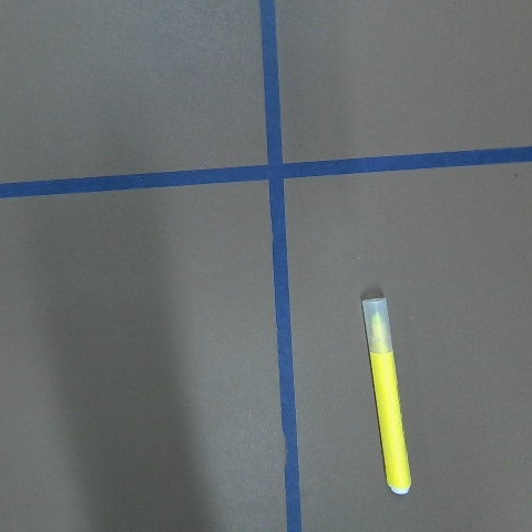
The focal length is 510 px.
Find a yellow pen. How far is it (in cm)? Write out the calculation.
Position in the image: (386, 394)
Opposite edges: (373, 296), (400, 494)
Size in the image = √((400 - 373)² + (494 - 296)²) = 200 px
Actual size ≈ 13.6 cm
Distance from the camera = focal length · actual size / size in the image = 510 · 13.6 / 200 = 34.7 cm
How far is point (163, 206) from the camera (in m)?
0.354
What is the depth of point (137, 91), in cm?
35.0
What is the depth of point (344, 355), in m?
0.354
